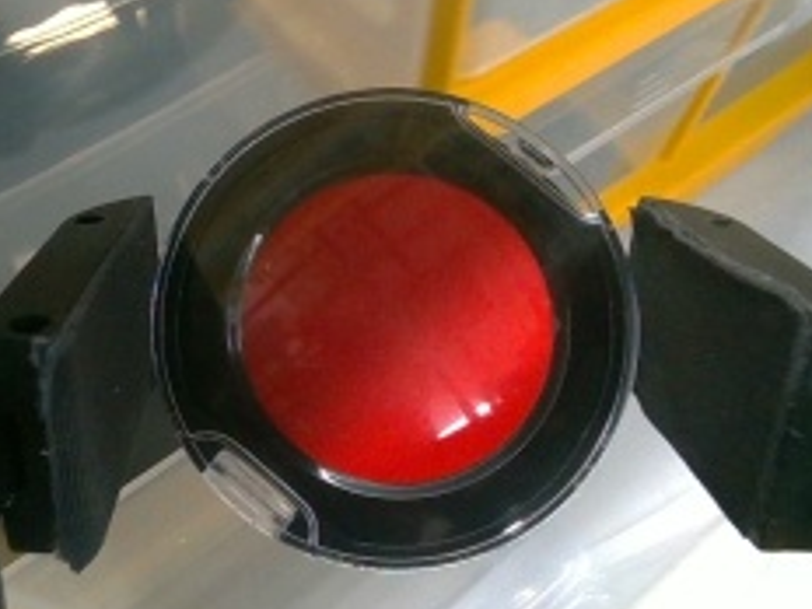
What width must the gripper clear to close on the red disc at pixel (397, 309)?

1.5in

